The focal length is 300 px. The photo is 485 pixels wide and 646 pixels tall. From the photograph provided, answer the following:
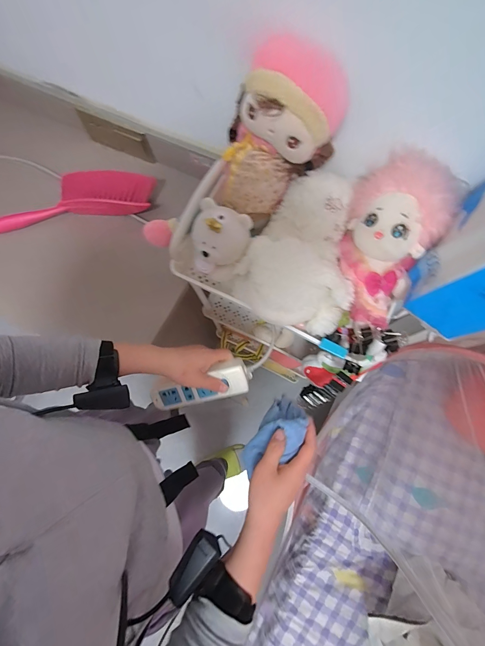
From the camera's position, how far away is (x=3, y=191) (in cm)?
70.8

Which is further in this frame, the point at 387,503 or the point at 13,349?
the point at 387,503

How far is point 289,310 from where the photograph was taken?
0.42 m

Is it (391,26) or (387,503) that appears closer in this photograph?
(391,26)

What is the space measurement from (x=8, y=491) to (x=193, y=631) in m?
0.26

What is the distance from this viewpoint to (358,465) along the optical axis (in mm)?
743

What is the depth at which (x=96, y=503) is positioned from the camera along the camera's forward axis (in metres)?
0.26

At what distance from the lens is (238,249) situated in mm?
437

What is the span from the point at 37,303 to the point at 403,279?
0.80 meters

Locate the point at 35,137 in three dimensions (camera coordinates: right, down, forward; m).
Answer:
(-0.539, -0.482, 0.788)

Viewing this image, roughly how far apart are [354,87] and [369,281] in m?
0.48

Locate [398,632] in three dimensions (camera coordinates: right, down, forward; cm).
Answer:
(28.8, 56.9, 55.6)

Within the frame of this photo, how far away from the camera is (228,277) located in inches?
18.78

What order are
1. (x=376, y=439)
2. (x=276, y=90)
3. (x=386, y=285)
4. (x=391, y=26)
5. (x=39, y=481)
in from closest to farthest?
(x=39, y=481) → (x=276, y=90) → (x=386, y=285) → (x=391, y=26) → (x=376, y=439)

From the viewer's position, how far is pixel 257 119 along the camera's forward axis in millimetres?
381

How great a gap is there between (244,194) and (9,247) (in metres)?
0.57

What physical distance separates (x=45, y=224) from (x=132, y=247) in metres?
0.19

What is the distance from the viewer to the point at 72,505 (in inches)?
9.22

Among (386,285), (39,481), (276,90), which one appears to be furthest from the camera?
(386,285)

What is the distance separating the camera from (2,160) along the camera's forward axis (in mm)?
701

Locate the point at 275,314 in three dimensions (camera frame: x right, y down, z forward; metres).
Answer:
(0.047, -0.011, 0.431)

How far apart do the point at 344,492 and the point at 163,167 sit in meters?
0.88

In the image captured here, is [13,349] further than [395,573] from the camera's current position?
No
